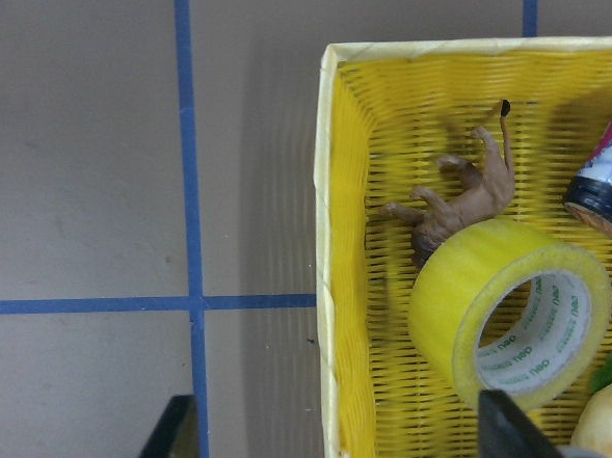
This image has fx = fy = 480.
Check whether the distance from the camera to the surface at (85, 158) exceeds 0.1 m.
Yes.

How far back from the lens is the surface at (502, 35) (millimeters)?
Around 327 mm.

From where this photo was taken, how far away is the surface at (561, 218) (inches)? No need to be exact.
Around 13 in.

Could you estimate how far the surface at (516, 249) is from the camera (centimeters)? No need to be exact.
Around 26 cm.

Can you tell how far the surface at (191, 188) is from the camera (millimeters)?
Around 336 mm.

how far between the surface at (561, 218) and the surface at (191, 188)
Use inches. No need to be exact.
Around 10 in.

